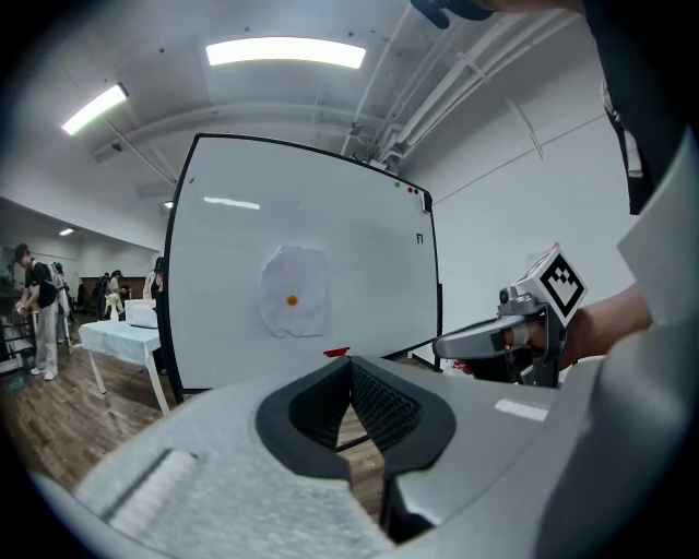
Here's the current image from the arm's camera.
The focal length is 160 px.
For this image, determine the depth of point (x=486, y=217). 1295 mm
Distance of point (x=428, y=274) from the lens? 856 mm
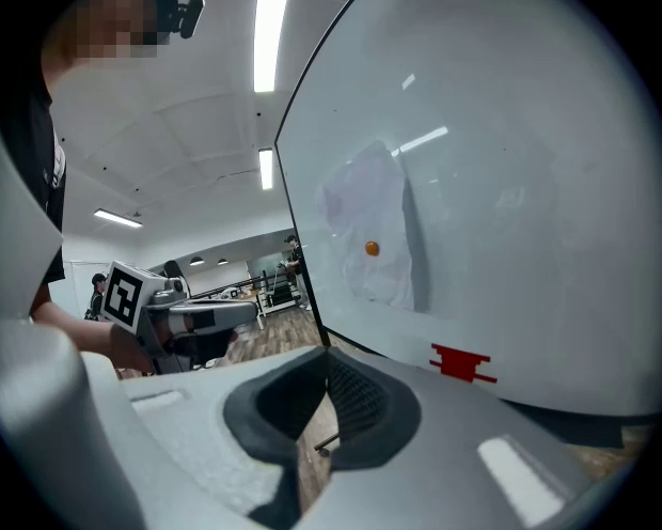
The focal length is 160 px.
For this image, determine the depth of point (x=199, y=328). 158 mm
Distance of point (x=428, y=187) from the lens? 204 mm
